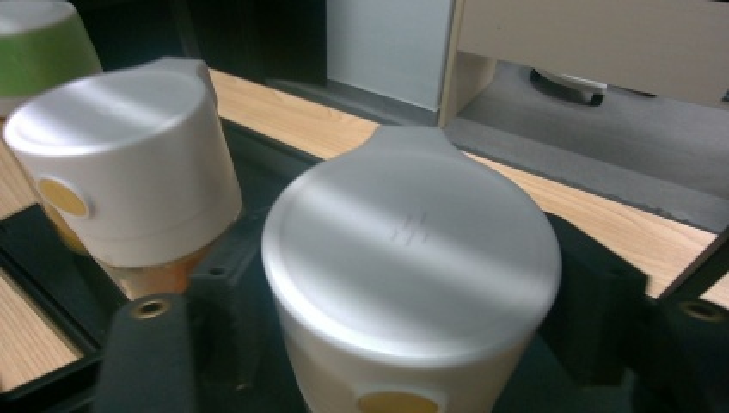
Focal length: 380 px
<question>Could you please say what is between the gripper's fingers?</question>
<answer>A container with a round, silvery-white lid is between the gripper's fingers.</answer>
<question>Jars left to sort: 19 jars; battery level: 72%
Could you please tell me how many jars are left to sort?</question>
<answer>There are 19 jars left to sort.</answer>
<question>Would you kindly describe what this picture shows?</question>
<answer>The picture shows containers with pale, shiny lids near a dark tray on a wooden table, with black gripper fingers in the foreground and a grey floor behind.</answer>
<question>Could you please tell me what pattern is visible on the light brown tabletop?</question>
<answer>The tabletop has a wood grain pattern.</answer>
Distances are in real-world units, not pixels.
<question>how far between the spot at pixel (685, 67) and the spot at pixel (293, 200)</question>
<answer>1470 mm or so.</answer>
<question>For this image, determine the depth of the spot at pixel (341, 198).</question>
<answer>Around 85 mm.</answer>
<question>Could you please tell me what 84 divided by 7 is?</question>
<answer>84 divided by 7 is 12.</answer>
